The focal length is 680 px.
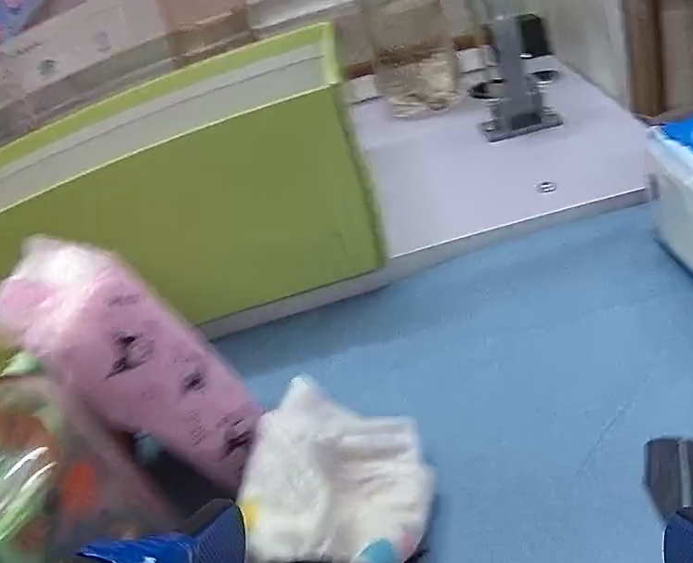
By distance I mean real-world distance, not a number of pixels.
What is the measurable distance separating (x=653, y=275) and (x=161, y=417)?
20.1 centimetres

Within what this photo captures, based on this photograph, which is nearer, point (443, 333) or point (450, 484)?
point (450, 484)

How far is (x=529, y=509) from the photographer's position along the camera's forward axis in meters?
0.200

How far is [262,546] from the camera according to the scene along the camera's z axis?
0.558 ft

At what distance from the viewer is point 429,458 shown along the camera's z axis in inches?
9.05

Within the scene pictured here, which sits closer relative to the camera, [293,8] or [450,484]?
[450,484]

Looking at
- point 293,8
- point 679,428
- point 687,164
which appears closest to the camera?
point 679,428

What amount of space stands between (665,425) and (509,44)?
0.232m

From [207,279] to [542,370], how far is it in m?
0.151

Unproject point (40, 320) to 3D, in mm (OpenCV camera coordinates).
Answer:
(-87, 9, 182)

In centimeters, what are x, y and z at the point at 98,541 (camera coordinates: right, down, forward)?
(-6.1, 6.0, 15.0)

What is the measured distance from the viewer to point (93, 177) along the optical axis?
10.81 inches

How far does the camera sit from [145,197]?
11.07 inches

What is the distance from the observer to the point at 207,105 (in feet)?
1.346

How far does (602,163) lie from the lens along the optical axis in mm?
334

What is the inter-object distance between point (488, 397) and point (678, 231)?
0.106 metres

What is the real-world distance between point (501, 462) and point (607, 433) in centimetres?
3.7

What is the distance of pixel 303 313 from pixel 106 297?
147 millimetres

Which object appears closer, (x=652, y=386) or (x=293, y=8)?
(x=652, y=386)

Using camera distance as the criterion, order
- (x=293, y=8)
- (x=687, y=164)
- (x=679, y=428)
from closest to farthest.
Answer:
(x=679, y=428) → (x=687, y=164) → (x=293, y=8)

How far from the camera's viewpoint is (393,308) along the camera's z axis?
30.3 centimetres

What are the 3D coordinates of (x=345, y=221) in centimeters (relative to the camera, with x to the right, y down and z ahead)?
(-0.1, -2.5, 29.3)

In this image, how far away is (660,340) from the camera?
0.239m
